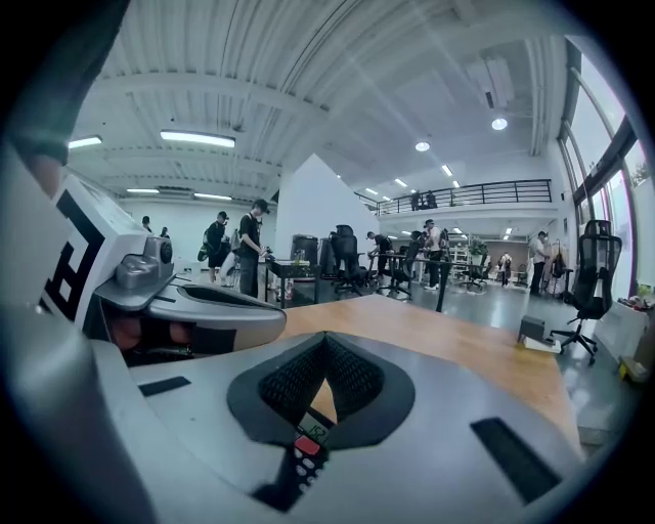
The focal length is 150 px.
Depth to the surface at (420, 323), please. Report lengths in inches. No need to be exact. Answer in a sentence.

The distance from the camera to the surface at (420, 323) is 23 inches.

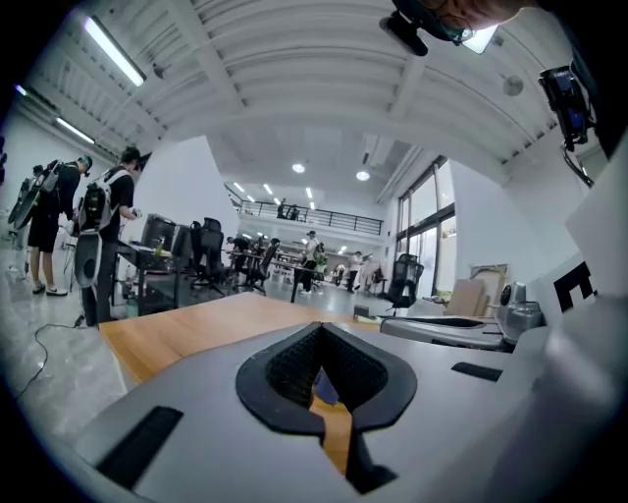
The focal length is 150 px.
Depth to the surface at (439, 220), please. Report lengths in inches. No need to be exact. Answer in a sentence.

The distance from the camera to the surface at (439, 220) is 129 inches.

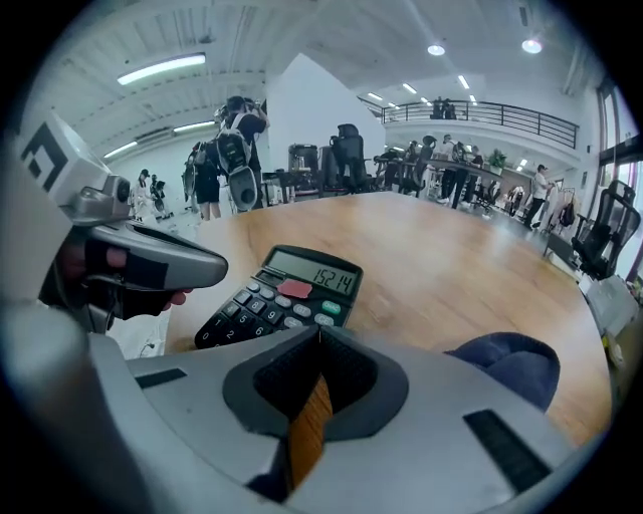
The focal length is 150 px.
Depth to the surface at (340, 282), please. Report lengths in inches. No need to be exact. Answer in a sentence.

The distance from the camera to the surface at (340, 282) is 6 inches.

